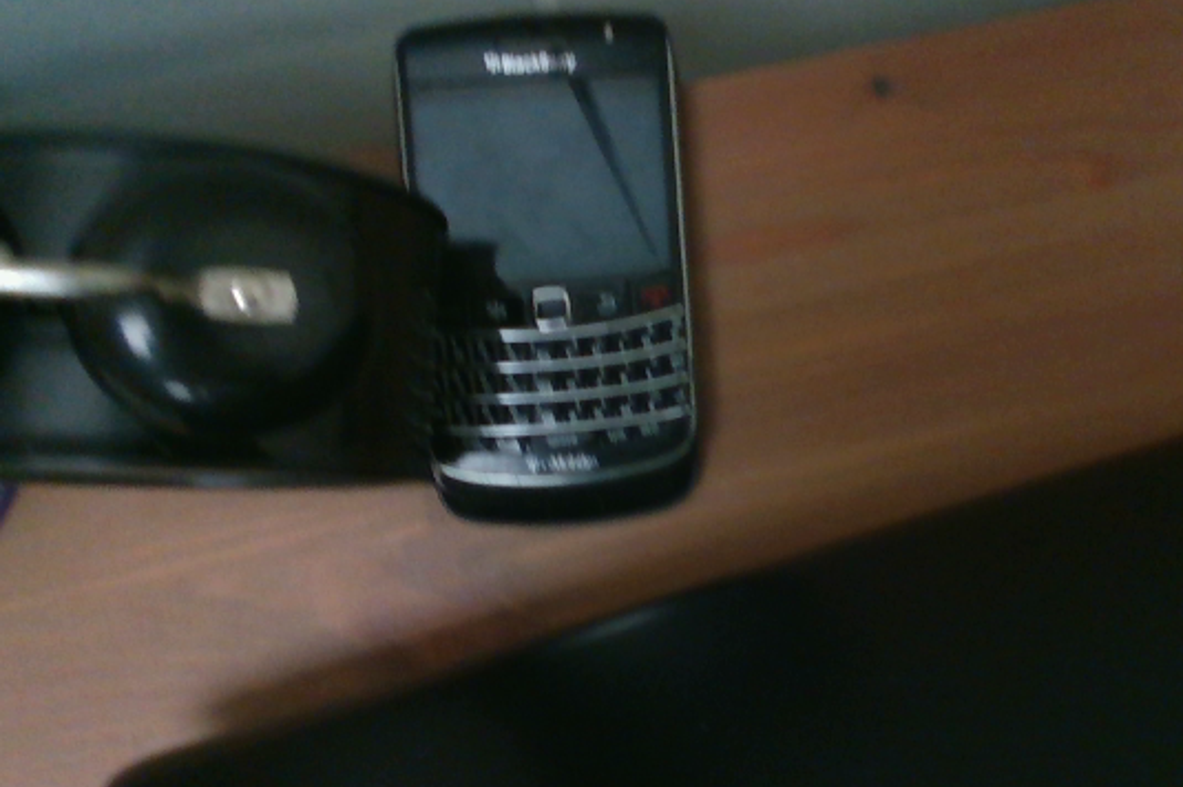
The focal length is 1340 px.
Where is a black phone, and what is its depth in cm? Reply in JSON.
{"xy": [538, 120], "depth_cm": 29.0}
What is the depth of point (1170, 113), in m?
0.308
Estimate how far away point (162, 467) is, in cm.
20.4
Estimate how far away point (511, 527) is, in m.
0.306
